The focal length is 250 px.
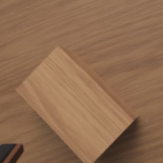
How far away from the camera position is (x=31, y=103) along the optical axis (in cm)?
21.2

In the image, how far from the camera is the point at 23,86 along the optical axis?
21.5 centimetres

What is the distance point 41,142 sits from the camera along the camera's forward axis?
0.809 feet

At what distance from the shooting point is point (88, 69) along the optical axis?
0.713 ft

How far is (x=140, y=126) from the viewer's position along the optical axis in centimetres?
21.7
